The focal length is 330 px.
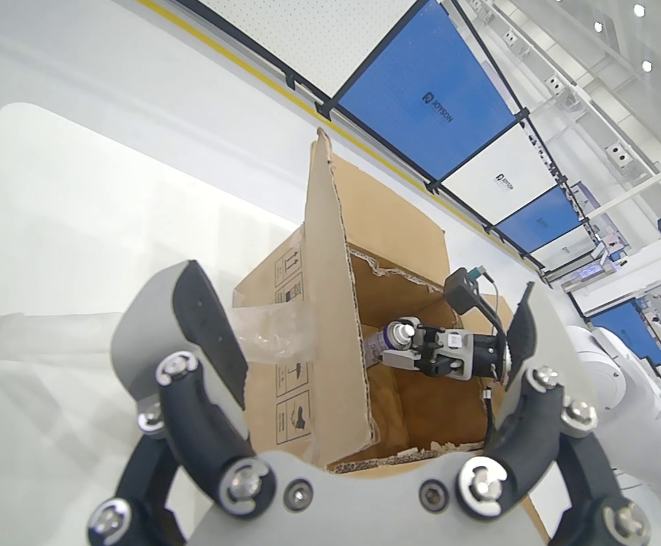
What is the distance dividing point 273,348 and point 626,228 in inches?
287.99

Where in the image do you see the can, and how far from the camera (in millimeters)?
(391, 338), 437 millimeters

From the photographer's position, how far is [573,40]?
5.449 metres

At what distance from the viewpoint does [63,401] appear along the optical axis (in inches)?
11.17

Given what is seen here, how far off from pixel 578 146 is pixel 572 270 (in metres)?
2.381

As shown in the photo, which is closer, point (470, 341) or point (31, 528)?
point (31, 528)

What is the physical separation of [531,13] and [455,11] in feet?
19.311

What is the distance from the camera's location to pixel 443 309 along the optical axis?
50.8 centimetres

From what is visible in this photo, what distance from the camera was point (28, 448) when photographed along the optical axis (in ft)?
0.837

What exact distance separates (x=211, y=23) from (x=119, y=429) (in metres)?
2.323

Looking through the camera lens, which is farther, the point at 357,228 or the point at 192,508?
the point at 357,228

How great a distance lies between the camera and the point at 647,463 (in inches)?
12.00

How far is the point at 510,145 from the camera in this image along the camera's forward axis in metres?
2.856

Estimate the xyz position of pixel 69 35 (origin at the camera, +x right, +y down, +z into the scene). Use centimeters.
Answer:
(-101.7, -91.5, 124.8)

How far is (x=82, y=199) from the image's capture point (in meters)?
0.373

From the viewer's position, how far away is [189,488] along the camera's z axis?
307 millimetres

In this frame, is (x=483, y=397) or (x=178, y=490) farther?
(x=483, y=397)

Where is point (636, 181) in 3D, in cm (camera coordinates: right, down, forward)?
(535.6, -161.6, 489.3)
